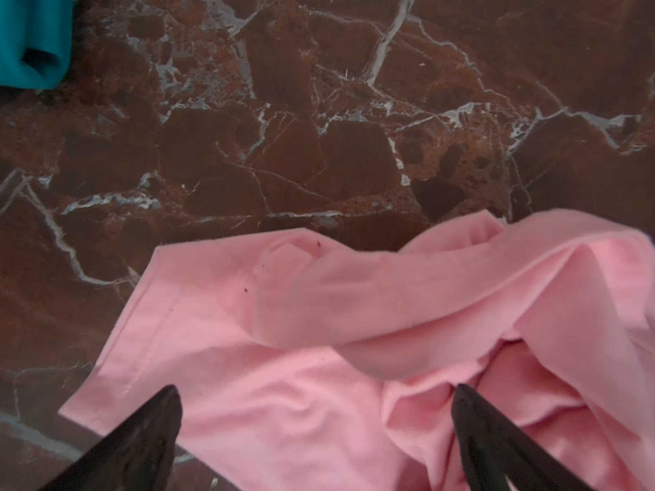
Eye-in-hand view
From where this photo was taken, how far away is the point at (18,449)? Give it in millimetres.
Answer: around 150 millimetres
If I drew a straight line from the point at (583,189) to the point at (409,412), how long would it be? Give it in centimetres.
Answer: around 15.6 centimetres
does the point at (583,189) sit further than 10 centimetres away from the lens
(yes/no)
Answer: yes
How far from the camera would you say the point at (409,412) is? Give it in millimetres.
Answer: around 139 millimetres
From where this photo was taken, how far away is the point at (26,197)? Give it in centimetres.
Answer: around 14.7 centimetres
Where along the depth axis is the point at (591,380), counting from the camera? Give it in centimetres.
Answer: around 10.5 centimetres
